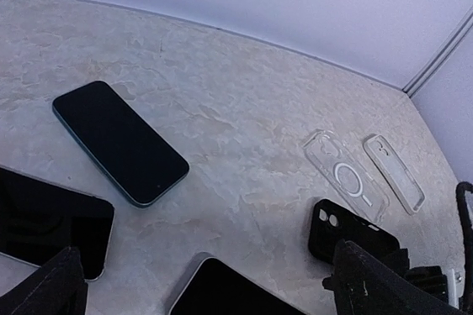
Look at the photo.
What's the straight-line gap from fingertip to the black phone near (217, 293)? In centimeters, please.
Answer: 15.0 cm away.
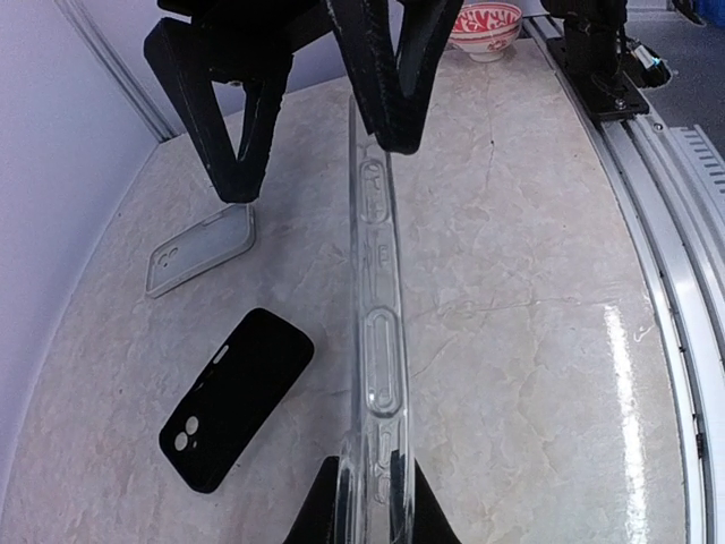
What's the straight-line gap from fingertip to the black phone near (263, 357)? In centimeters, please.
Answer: 22.8 cm away.
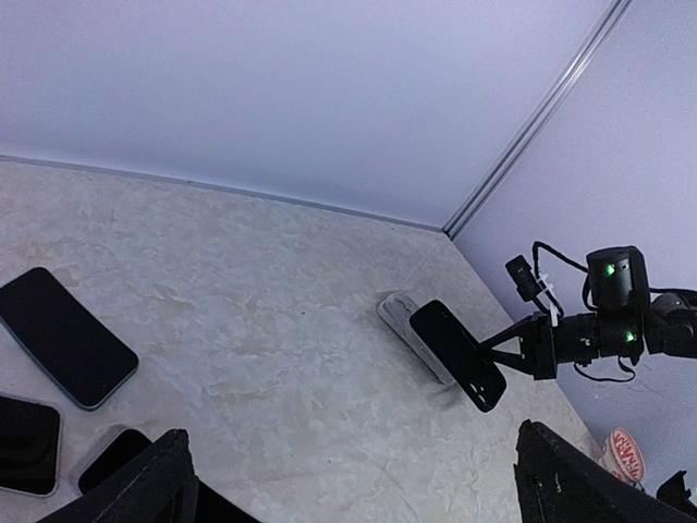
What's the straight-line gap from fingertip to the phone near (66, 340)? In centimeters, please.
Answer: 28.5 cm away.
